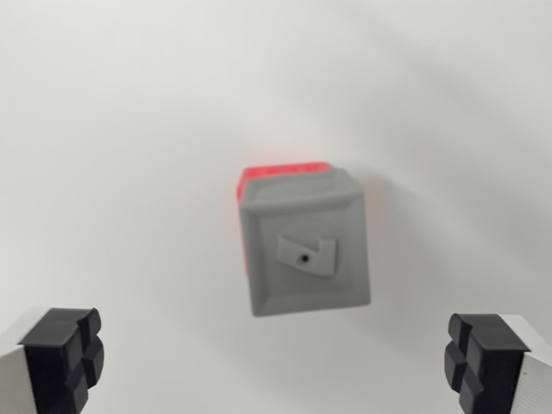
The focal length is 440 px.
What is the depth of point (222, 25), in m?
0.26
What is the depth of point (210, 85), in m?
0.27
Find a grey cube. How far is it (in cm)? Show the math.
Position in the image: (304, 220)
Endpoints: (244, 247), (366, 234)
Apparent span = √((366 − 244)² + (247 − 234)²) = 123 px
Real span ≈ 5.3 cm
Distance from the camera = focal length × real span / apparent span = 440 × 5.3 / 123 = 19.0 cm
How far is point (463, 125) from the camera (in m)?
0.28
